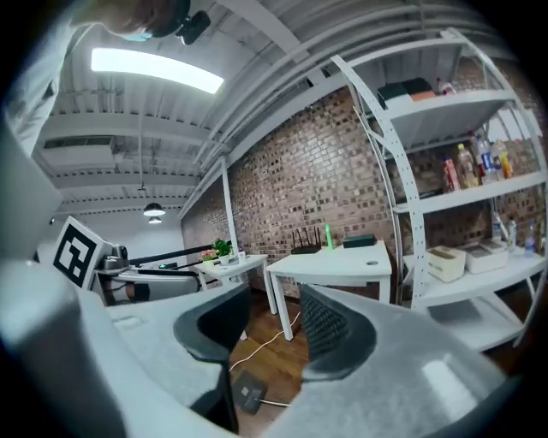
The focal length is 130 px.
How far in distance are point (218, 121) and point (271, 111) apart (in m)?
0.920

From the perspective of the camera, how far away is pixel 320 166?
1.207m

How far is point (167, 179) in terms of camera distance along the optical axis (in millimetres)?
2764

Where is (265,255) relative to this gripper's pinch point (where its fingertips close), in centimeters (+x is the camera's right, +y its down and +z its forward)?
(-9.7, 35.7, 132.6)

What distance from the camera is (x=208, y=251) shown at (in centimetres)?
127.6

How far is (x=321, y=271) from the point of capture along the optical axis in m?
0.681

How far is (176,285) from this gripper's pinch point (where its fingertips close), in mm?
113

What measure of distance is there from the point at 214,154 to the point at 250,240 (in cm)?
168.2

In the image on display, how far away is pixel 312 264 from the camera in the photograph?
82.1 cm

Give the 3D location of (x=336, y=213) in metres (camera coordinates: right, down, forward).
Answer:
(0.587, -0.057, 1.152)

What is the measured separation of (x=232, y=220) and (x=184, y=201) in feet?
13.102

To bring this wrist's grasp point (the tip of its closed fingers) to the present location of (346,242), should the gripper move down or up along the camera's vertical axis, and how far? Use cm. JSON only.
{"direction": "down", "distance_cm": 13.4}

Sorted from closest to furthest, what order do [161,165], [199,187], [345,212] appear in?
1. [345,212]
2. [161,165]
3. [199,187]

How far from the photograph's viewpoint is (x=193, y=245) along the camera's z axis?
438.0 centimetres

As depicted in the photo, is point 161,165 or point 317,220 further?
point 161,165

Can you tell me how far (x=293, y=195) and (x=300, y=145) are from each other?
580mm

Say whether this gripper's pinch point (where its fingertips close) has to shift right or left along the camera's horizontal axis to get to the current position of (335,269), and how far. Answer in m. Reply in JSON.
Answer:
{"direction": "right", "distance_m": 0.344}

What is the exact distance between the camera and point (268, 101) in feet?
4.108

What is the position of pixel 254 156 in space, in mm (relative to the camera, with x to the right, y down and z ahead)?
(-294, -949, 1829)

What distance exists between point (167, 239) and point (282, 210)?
20.228ft

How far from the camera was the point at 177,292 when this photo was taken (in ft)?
0.393

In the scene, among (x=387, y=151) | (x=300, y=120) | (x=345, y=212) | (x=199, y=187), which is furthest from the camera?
(x=199, y=187)

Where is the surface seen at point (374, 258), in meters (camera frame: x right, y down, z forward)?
(0.575, 0.226, 0.612)

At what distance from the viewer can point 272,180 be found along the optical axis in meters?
1.633

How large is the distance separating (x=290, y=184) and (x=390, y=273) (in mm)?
1259

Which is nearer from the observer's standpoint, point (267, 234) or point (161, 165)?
point (267, 234)

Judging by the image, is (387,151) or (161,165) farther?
(161,165)
